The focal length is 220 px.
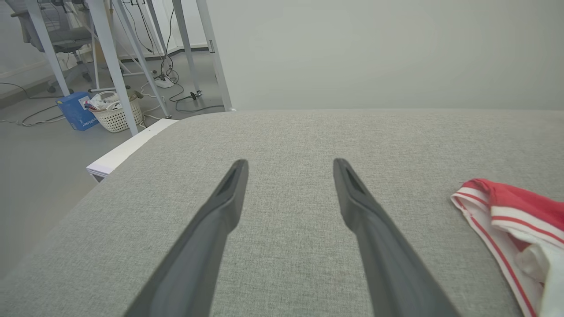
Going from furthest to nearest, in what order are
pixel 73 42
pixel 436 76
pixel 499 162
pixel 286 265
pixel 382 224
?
pixel 73 42
pixel 436 76
pixel 499 162
pixel 286 265
pixel 382 224

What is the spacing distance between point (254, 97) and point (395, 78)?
0.41 m

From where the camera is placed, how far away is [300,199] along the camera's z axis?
22.7 cm

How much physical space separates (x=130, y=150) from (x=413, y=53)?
2.954ft

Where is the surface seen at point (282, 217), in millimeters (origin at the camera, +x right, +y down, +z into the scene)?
(1, 66, 212)

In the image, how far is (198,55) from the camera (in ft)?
8.87

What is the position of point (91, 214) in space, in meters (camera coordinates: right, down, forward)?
(-0.233, 0.078, 0.254)

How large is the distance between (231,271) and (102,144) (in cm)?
143.5

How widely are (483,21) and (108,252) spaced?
0.76 meters

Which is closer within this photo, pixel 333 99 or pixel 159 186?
pixel 159 186

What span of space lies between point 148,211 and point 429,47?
2.103 ft

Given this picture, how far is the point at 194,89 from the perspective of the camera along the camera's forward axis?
1663mm

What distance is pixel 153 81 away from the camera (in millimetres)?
1214

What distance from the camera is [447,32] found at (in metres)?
0.47

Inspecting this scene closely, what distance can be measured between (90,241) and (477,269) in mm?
359

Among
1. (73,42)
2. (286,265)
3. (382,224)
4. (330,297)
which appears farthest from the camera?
(73,42)

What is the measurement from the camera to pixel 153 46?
2339 millimetres

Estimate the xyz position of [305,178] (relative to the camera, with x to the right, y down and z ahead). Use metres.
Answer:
(0.028, 0.032, 0.249)

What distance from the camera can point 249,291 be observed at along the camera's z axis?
165mm

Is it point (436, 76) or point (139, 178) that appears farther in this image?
point (436, 76)

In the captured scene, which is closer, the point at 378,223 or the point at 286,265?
the point at 378,223

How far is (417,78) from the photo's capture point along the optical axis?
53.8cm

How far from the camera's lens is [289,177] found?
25.3cm
